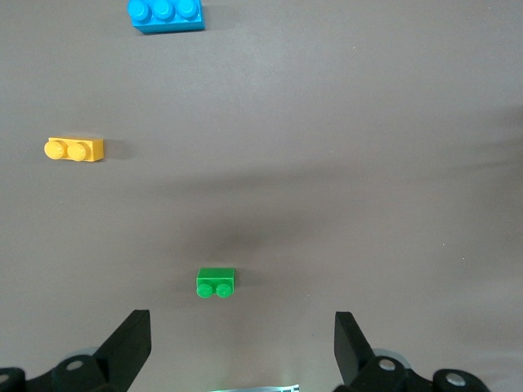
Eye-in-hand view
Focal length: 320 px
To centre the blue brick located at (x=167, y=14) in the frame, would a right or left pan of the camera help?
Left
Taking max over x of the image's centre point and the blue brick located at (x=167, y=14), which would be picked, the centre or the object?
The centre
Which of the green brick located at (x=216, y=282) or the blue brick located at (x=167, y=14) leaves more empty space between itself and the bottom of the image?
The blue brick
Rotate this image 180 degrees: would the green brick located at (x=216, y=282) then appear higher than the blue brick located at (x=167, y=14)?
Yes
